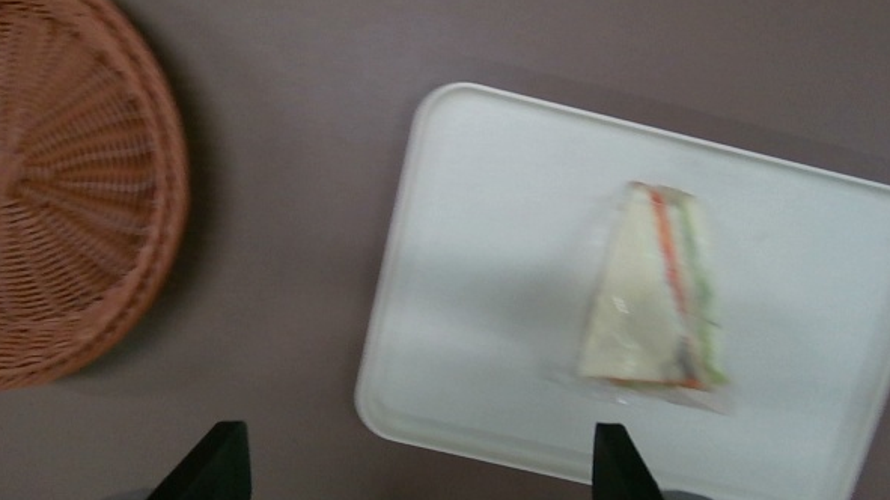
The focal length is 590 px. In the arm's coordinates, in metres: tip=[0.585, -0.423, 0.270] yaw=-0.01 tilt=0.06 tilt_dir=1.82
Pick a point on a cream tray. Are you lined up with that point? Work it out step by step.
Cream tray: pixel (481, 265)
Spot straight below the gripper: (455, 275)
Gap right in the picture ≈ 0.018 m
Gap up in the picture ≈ 0.007 m
Picture right, in the arm's axes = (cos(yaw), sin(yaw)) = (cos(-0.01), sin(-0.01)) = (1.000, -0.010)
Picture up, in the arm's axes = (-sin(yaw), cos(yaw)) = (0.010, 1.000)
Move = gap right × picture right + gap up × picture up = 0.018 × (1.000, -0.010) + 0.007 × (0.010, 1.000) = (0.018, 0.007) m
Goal = tip + move = (0.585, -0.423) + (0.018, 0.007) = (0.603, -0.416) m
Length of the move = √(0.018² + 0.007²) = 0.019 m
Lined up (within 0.02 m)? 0.019 < 0.02, so yes
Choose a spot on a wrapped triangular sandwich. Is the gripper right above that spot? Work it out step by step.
Wrapped triangular sandwich: pixel (655, 295)
Spot straight below the gripper: (455, 275)
Gap right in the picture ≈ 0.144 m
Gap up in the picture ≈ -0.016 m
Picture right, in the arm's axes = (cos(yaw), sin(yaw)) = (cos(-0.01), sin(-0.01)) = (1.000, -0.010)
Picture up, in the arm's axes = (-sin(yaw), cos(yaw)) = (0.010, 1.000)
Move = gap right × picture right + gap up × picture up = 0.144 × (1.000, -0.010) + (-0.016) × (0.010, 1.000) = (0.144, -0.017) m
Goal = tip + move = (0.585, -0.423) + (0.144, -0.017) = (0.729, -0.440) m
Length of the move = √(0.144² + (-0.017)²) = 0.145 m
Lined up (within 0.02 m)? 0.145 ≥ 0.02, so no
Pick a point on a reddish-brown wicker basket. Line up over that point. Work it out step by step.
Reddish-brown wicker basket: pixel (60, 158)
Spot straight below the gripper: (455, 275)
Gap right in the picture ≈ -0.274 m
Gap up in the picture ≈ 0.085 m
Picture right, in the arm's axes = (cos(yaw), sin(yaw)) = (cos(-0.01), sin(-0.01)) = (1.000, -0.010)
Picture up, in the arm's axes = (-sin(yaw), cos(yaw)) = (0.010, 1.000)
Move = gap right × picture right + gap up × picture up = -0.274 × (1.000, -0.010) + 0.085 × (0.010, 1.000) = (-0.273, 0.088) m
Goal = tip + move = (0.585, -0.423) + (-0.273, 0.088) = (0.312, -0.335) m
Length of the move = √((-0.273)² + 0.088²) = 0.287 m
Lined up already (within 0.02 m)? 0.287 ≥ 0.02, so no
